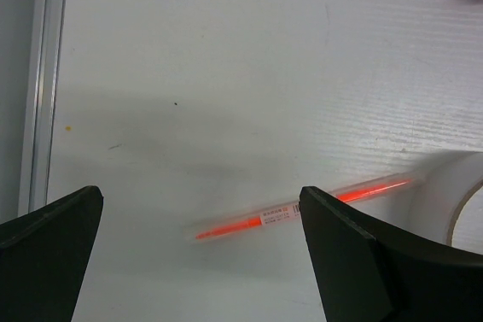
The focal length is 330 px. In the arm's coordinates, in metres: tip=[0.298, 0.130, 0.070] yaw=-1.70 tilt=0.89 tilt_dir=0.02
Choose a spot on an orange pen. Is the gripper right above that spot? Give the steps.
Orange pen: at (372, 189)
Spot straight below the gripper: (224, 180)
Gap right in the image ≈ 0.091 m
Gap up in the image ≈ -0.004 m
Image right, in the arm's axes = (cos(yaw), sin(yaw)) = (cos(-1.70), sin(-1.70)) = (-0.129, -0.992)
Image up, in the arm's axes = (-sin(yaw), cos(yaw)) = (0.992, -0.129)
Move = gap right × image right + gap up × image up = 0.091 × (-0.129, -0.992) + (-0.004) × (0.992, -0.129) = (-0.016, -0.090) m
New position = tip + move = (0.298, 0.130) + (-0.016, -0.090) = (0.282, 0.040) m
Distance to move = √((-0.016)² + (-0.090)²) = 0.091 m
Lined up (within 0.02 m)? 0.091 ≥ 0.02, so no
